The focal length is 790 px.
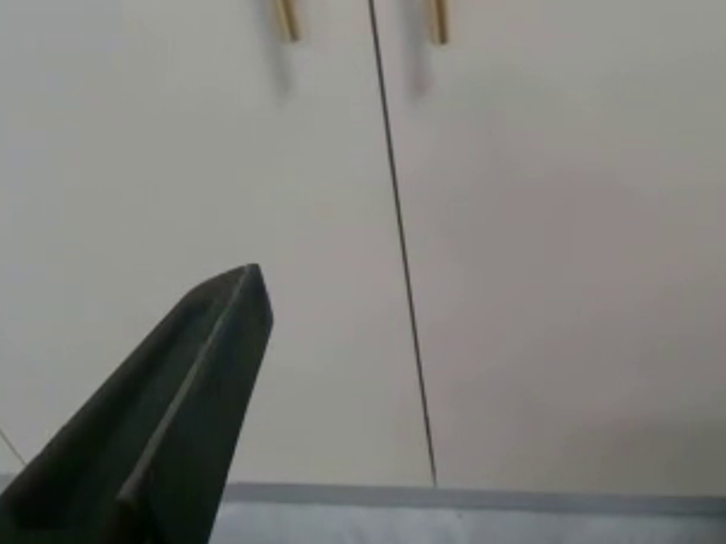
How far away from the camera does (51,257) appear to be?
0.542 metres

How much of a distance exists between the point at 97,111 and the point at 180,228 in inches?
3.20

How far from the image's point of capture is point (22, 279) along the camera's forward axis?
0.561 meters

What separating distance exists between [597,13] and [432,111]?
99 mm

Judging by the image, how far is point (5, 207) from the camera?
0.524 meters

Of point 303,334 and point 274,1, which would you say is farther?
point 303,334

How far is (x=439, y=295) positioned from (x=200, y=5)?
21.2 cm

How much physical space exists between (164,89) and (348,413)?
262 mm

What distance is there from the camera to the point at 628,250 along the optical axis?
0.450 meters

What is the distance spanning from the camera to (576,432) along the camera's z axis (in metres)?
0.558

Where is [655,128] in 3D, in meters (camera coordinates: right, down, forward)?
(0.156, -0.077, 0.398)

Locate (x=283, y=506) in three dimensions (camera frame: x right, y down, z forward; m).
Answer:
(-0.072, 0.224, 0.754)

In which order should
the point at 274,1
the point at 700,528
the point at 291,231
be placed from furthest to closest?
1. the point at 700,528
2. the point at 291,231
3. the point at 274,1

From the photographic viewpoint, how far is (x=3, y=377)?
62.9cm

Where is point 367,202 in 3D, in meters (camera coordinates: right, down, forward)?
(0.005, -0.040, 0.464)

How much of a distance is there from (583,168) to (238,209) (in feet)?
0.673

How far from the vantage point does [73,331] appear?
1.918 ft

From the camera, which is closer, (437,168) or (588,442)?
(437,168)

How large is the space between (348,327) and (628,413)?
210mm

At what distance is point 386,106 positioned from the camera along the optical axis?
0.426m

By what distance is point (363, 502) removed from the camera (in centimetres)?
74.1

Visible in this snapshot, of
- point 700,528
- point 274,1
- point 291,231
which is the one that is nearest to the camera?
point 274,1

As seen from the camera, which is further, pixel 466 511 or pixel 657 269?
pixel 466 511
